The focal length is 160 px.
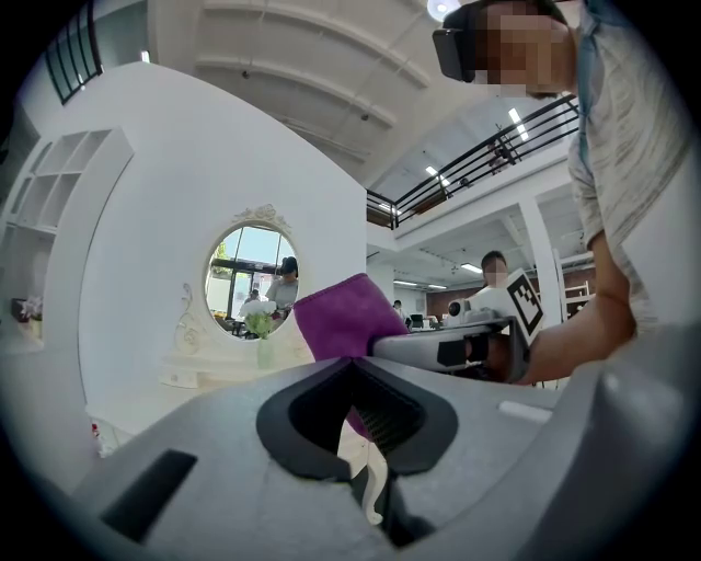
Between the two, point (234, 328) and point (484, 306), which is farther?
point (234, 328)

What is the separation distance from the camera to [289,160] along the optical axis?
882mm

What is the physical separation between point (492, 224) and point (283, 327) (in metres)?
3.09

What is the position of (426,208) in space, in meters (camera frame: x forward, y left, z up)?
(2.765, -1.409, 1.262)

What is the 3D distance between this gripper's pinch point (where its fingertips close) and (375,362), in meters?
0.01

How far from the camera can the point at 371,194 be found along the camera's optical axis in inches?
128.34

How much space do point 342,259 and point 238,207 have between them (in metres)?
0.62

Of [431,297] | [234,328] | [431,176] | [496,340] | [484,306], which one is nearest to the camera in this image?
[496,340]

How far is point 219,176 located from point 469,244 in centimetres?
394.5

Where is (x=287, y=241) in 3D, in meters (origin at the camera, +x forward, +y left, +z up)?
(0.828, 0.328, 0.187)

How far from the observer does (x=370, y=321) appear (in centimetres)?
12.4

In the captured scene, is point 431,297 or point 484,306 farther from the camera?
point 431,297

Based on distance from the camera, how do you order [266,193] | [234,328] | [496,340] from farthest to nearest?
[266,193], [234,328], [496,340]

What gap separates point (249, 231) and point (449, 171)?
121.53 inches

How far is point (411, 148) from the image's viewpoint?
9.291ft

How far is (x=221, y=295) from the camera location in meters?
0.64

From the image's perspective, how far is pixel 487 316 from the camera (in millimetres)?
133

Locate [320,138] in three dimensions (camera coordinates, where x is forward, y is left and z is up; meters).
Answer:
(3.775, 0.826, 3.859)

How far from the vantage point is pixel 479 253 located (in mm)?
3291

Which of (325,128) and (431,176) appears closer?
(431,176)

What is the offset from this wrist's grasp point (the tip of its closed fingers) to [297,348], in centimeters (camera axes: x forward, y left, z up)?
(61.4, 25.6, -28.6)

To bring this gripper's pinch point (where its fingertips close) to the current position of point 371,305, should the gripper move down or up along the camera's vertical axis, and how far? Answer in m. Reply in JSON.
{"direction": "up", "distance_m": 0.031}

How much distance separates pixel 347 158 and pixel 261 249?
16.281 feet

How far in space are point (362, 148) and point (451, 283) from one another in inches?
208.35

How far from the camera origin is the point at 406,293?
5.17 metres

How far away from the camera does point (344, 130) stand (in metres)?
3.63

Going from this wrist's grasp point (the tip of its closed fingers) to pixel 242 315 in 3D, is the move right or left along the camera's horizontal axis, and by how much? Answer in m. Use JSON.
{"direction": "left", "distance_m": 0.431}
